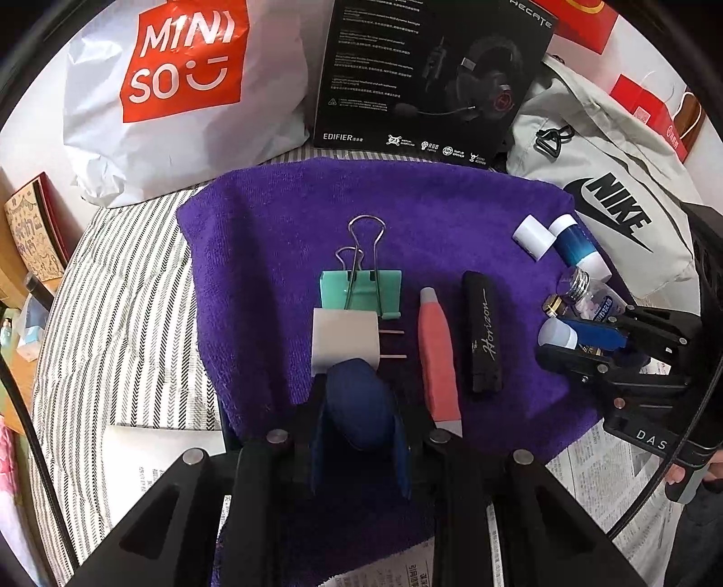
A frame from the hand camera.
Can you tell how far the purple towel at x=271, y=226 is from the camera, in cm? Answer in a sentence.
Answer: Relative to the camera, the purple towel at x=271, y=226 sits at a depth of 15.8 centimetres.
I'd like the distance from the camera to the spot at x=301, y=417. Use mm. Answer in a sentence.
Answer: The spot at x=301, y=417 is at a depth of 87 millimetres.
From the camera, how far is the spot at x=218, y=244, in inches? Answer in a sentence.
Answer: From the viewpoint of this photo, the spot at x=218, y=244 is 4.8 inches away.
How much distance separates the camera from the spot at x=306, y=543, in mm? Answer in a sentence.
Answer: Seen from the camera, the spot at x=306, y=543 lies at a depth of 86 millimetres.
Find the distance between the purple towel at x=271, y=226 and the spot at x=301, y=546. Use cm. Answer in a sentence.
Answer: A string stretched from the purple towel at x=271, y=226 to the spot at x=301, y=546 would measure 17.1 centimetres.
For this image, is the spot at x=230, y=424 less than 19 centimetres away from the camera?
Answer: yes
